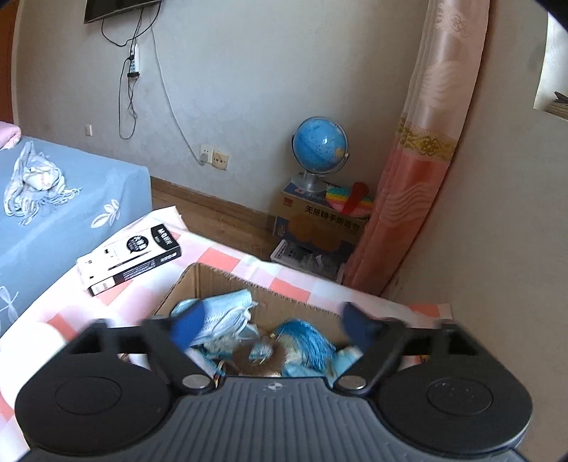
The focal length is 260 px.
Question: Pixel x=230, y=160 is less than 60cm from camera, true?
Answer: Nope

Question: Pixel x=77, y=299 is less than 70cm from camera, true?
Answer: Yep

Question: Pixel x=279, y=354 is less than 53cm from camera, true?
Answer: Yep

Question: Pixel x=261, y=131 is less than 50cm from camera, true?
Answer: Nope

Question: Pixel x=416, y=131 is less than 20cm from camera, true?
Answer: Nope

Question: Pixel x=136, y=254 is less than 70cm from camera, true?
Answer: Yep

